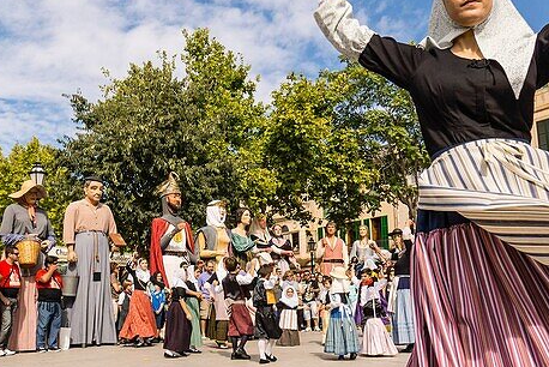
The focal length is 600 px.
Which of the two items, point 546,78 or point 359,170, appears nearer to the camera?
point 546,78

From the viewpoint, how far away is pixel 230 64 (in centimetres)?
3244

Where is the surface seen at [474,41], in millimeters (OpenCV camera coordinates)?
(787, -563, 2544)

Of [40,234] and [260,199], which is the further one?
[260,199]

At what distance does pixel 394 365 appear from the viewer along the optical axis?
326 inches

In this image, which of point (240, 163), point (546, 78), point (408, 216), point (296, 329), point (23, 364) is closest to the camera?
point (546, 78)

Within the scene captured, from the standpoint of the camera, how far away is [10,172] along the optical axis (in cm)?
3656

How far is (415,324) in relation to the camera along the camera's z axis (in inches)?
89.2

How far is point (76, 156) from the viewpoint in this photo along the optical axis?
22823 mm

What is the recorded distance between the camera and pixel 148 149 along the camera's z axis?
2258 cm

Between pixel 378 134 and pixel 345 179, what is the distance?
3.52 metres

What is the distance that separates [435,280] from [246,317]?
701 cm

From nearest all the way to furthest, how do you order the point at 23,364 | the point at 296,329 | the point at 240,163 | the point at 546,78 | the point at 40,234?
the point at 546,78 → the point at 23,364 → the point at 40,234 → the point at 296,329 → the point at 240,163

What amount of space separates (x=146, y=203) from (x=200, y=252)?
13.1m

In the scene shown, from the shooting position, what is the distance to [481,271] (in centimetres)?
216

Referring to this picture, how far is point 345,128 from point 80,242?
19.7 m

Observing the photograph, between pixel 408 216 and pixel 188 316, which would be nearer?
pixel 188 316

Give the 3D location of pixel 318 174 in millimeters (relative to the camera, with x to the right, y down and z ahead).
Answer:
(1872, -361, 27713)

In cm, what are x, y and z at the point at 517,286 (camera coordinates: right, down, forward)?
(81, 35, 210)

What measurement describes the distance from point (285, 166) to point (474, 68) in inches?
1014

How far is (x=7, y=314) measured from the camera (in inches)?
402

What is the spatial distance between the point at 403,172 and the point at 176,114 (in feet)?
40.9

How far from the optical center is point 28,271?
33.1 ft
